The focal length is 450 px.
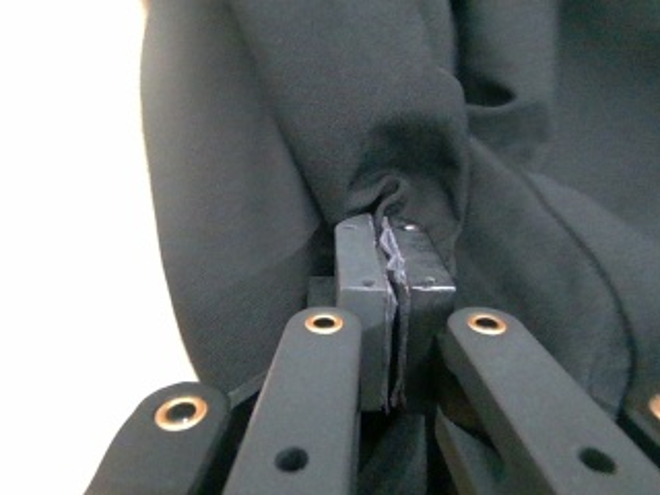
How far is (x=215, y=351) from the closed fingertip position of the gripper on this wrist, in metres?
0.05

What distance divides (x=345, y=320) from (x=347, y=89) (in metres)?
0.08

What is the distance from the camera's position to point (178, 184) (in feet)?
0.47

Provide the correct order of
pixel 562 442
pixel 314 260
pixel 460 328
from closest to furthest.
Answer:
pixel 562 442, pixel 460 328, pixel 314 260

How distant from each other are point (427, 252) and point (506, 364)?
0.124 ft

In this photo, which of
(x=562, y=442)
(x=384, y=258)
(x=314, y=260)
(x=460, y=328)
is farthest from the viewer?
(x=314, y=260)

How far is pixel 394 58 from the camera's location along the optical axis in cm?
13.1

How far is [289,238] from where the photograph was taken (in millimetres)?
142

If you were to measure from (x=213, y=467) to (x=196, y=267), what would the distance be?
85mm

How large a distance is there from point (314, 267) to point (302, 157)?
0.112ft

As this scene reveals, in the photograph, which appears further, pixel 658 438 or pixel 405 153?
pixel 405 153

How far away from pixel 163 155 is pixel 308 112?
1.96 inches

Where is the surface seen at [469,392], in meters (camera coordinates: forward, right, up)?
(0.066, 0.021, -0.022)

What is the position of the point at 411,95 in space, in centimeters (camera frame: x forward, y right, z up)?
(13.2, 2.4, 4.5)

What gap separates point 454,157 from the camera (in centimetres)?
14.8

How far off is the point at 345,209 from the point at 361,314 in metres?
0.06

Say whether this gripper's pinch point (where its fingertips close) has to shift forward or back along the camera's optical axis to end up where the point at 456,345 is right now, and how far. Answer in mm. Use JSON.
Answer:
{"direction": "back", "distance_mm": 40}

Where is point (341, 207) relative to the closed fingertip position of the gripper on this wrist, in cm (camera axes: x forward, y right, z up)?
(2.8, -0.7, 1.5)

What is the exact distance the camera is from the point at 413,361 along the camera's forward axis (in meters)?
0.09

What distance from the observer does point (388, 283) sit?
89 millimetres

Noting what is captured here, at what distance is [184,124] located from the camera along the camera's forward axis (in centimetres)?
14.1

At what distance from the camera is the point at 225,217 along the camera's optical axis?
136 mm

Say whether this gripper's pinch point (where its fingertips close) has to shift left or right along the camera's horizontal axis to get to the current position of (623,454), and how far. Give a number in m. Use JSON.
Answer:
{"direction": "right", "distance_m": 0.022}

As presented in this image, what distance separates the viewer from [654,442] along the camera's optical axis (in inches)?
2.07

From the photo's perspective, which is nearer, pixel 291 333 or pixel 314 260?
pixel 291 333

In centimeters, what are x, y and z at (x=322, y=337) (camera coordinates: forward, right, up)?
(7.4, -0.1, -1.5)

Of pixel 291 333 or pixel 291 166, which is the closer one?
pixel 291 333
